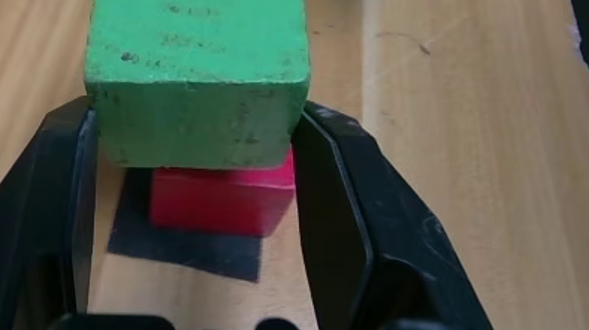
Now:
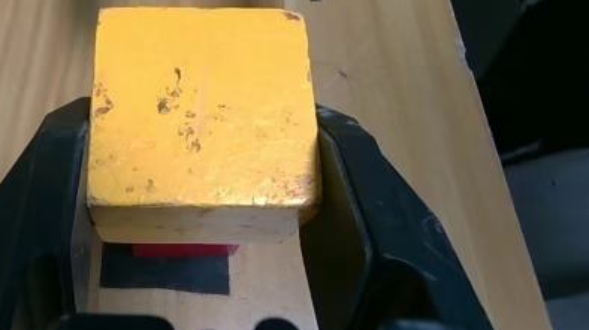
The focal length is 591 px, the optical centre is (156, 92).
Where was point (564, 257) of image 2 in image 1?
out of view
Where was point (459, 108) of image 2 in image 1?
[567, 103]
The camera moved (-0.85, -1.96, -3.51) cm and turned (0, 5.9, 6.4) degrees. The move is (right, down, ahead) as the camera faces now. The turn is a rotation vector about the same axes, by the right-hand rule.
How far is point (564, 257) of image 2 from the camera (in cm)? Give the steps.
Same point in image 1: out of view, so can't triangulate
Depth by eye ≈ 38.9 cm
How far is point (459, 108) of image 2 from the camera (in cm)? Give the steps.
Same point in image 1: (567, 103)
Lens distortion: small
With the camera's turn undone = (567, 103) rotated by (0, -5.9, -6.4) degrees = (481, 63)
Parallax in y = 63 - 108 = -45 px
Pixels from centre = 63 - 92 = -29 px
Depth = (focal length × move down - pixels from centre × move ahead) / parallax = (591 × (-1.96) - (-29) × (-3.51)) / (-45) = (-1158.36 - 101.79) / (-45) = -1260.15 / (-45) = 28.0 cm
